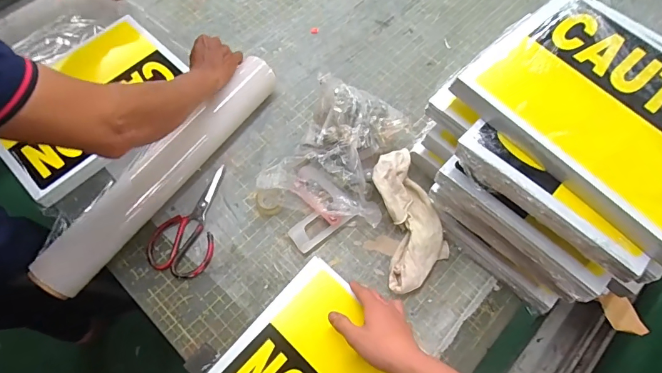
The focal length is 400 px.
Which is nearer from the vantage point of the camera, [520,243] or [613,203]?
[613,203]

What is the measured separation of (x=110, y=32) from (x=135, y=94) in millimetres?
504

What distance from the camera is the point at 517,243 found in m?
0.56

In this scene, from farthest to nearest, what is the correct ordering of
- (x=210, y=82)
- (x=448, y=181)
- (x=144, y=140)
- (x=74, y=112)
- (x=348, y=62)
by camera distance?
1. (x=348, y=62)
2. (x=210, y=82)
3. (x=448, y=181)
4. (x=144, y=140)
5. (x=74, y=112)

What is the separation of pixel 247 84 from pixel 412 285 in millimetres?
467

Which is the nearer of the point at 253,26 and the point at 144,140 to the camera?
the point at 144,140

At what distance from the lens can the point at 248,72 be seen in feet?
2.50

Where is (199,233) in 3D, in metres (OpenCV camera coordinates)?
(-0.226, 0.081, 0.696)

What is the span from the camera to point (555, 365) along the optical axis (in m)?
0.62

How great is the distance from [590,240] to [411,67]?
1.691ft

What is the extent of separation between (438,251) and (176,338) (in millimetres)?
438

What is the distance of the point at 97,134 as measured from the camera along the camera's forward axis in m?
0.46

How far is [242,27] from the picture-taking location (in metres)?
0.91

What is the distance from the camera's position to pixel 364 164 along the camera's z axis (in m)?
0.70

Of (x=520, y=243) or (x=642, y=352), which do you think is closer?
(x=520, y=243)

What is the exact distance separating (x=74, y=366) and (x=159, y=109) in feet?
3.93

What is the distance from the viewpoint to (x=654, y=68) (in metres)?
0.54

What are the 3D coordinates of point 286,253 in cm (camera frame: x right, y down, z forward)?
(-7.6, 11.4, 68.4)

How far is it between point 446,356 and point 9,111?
636mm

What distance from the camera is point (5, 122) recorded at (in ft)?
1.30

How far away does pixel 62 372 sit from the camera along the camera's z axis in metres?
1.31

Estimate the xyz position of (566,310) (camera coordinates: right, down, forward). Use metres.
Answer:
(0.379, 0.200, 0.650)

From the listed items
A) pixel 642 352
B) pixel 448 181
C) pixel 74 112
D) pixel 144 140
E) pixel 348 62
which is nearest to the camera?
pixel 74 112
